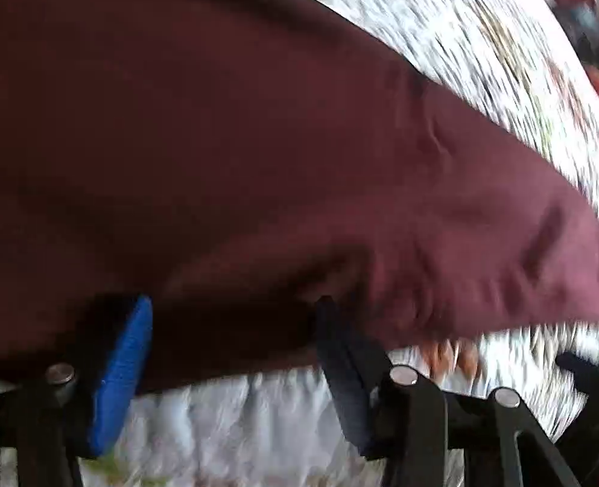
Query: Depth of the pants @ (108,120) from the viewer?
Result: 4.4 inches
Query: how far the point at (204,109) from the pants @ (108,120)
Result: 1.4 inches
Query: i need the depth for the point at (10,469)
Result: 2.9 inches
